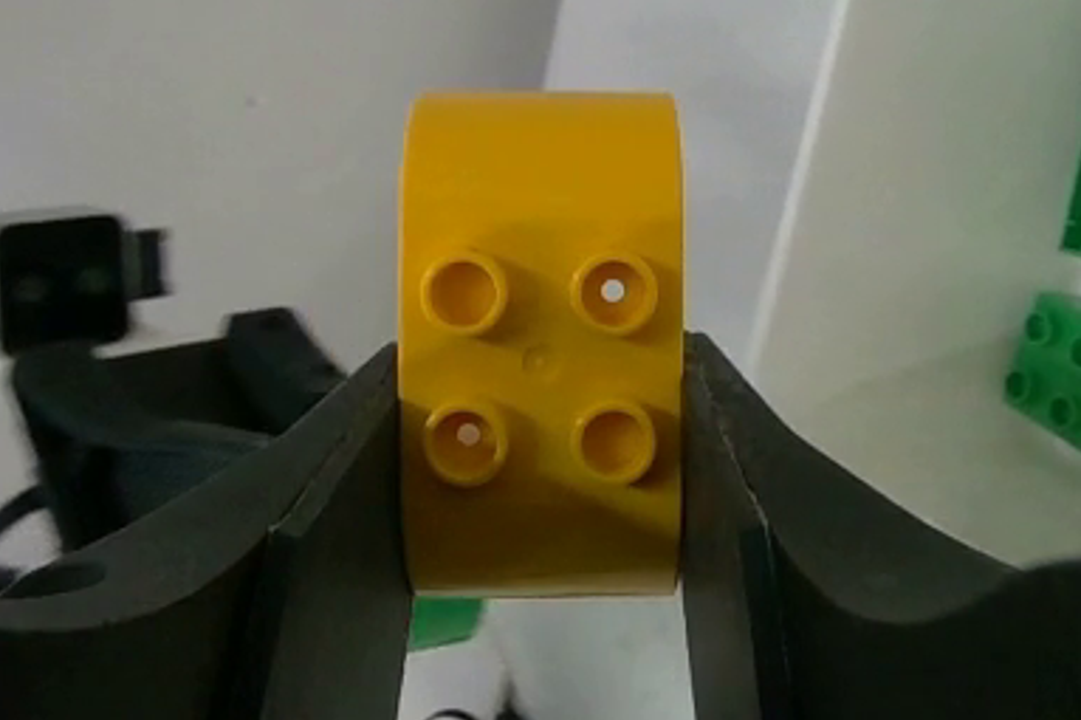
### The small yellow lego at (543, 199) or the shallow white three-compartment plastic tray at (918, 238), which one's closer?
the small yellow lego

